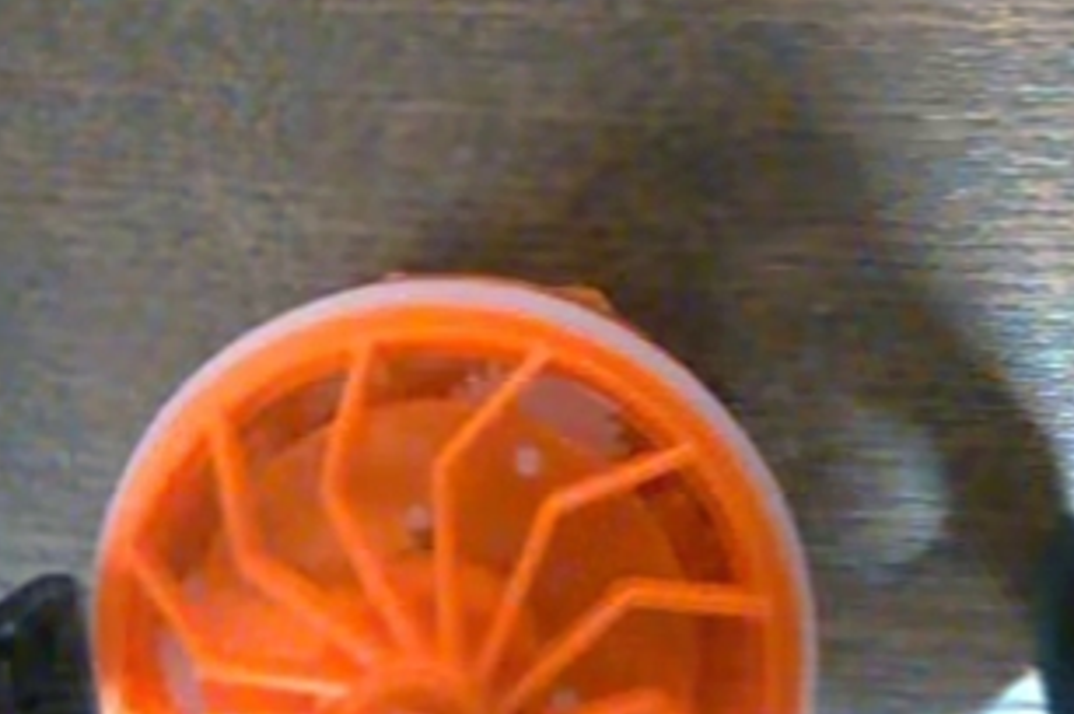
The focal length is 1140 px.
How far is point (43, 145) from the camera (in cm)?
10.5
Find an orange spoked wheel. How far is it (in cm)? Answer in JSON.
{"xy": [453, 635], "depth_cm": 8.0}
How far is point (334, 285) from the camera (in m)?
0.103
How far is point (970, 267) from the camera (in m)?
0.098
